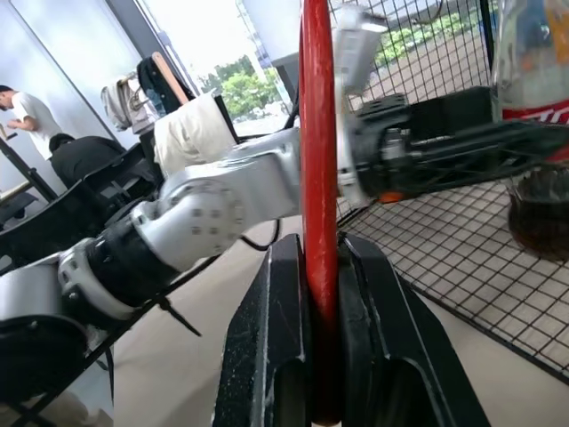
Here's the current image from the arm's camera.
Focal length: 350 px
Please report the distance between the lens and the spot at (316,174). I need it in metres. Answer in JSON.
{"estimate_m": 0.069}
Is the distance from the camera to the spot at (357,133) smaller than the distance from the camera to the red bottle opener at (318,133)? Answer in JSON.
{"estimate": false}
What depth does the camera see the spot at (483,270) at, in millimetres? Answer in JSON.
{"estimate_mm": 235}
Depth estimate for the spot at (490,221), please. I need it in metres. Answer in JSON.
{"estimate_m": 0.264}
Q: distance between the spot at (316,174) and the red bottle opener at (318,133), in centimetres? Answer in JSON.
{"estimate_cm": 0.8}
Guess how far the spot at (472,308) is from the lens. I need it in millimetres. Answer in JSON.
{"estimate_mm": 217}
